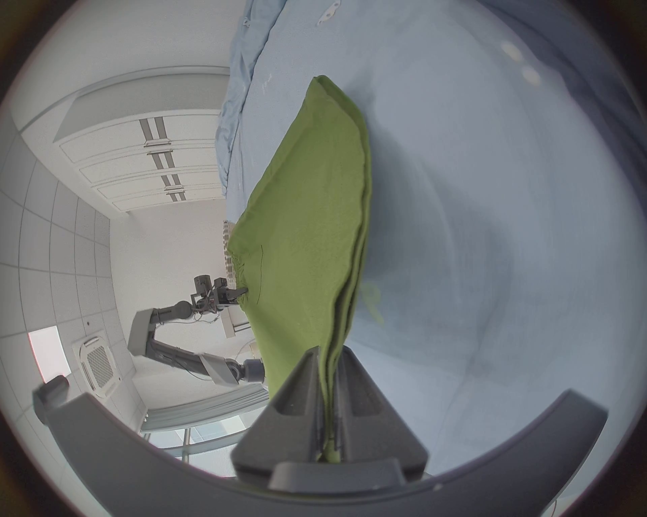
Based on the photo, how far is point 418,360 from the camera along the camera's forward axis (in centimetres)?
10.8

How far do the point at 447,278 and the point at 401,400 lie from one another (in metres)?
0.121

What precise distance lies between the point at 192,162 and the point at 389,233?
6.625 feet

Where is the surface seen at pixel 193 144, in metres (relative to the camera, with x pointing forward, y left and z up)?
(1.119, 1.114, 0.990)

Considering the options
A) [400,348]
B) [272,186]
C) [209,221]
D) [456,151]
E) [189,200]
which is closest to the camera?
[456,151]

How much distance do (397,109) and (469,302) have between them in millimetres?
130

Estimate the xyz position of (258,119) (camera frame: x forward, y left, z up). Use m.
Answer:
(0.336, 0.152, 0.333)

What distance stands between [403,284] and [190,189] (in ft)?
8.340

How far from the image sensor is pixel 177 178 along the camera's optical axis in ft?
4.834

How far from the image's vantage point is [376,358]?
0.145 meters

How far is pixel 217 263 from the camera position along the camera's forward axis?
117.91 inches

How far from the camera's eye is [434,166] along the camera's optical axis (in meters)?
0.082

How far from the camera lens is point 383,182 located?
0.115 meters

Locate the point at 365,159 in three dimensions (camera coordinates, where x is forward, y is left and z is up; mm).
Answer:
(105, -29, 67)

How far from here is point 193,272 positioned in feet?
8.982

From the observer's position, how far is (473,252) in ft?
0.242

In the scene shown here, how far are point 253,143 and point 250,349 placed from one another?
12.443 ft

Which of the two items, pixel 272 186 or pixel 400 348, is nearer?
pixel 400 348

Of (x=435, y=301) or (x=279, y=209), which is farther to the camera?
(x=279, y=209)

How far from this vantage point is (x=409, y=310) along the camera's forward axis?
0.113 meters

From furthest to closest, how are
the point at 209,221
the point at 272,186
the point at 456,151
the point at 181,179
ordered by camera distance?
the point at 209,221
the point at 181,179
the point at 272,186
the point at 456,151

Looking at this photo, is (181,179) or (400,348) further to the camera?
(181,179)

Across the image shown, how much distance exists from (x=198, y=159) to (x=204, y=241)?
1.820 m
